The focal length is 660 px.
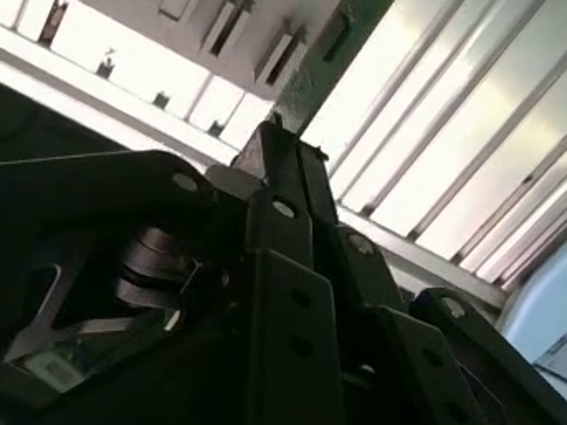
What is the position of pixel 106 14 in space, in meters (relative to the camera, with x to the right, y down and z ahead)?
(-0.104, -0.117, 0.377)

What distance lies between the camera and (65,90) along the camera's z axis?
0.411 meters

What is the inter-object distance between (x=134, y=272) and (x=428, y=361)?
4.9cm

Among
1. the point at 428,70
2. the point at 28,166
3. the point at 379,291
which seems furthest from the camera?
the point at 428,70

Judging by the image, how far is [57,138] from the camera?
52.18 inches

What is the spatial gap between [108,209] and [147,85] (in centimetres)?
32.7

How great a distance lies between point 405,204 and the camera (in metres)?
0.459

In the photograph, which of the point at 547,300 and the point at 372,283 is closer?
the point at 372,283

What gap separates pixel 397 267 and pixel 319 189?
0.352 metres

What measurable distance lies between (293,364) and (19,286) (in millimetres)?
34

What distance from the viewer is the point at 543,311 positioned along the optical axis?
1.534ft

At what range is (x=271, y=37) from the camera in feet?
1.265

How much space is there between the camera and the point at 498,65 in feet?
1.330

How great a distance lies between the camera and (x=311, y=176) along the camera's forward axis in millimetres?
149

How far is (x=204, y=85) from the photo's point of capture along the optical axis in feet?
1.345

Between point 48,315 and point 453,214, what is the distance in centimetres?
39.8

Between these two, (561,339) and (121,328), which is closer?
(121,328)

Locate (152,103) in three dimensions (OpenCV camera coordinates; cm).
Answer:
(-8.4, -7.0, 41.7)

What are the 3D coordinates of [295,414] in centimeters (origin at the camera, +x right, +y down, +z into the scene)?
(0.1, 2.2, 7.3)

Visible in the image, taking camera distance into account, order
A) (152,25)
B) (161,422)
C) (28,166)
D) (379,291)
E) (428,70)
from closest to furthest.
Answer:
(161,422) < (28,166) < (379,291) < (152,25) < (428,70)

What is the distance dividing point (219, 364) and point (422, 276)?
424 mm

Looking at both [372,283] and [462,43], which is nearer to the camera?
[372,283]

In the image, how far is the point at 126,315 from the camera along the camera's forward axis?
10.8cm
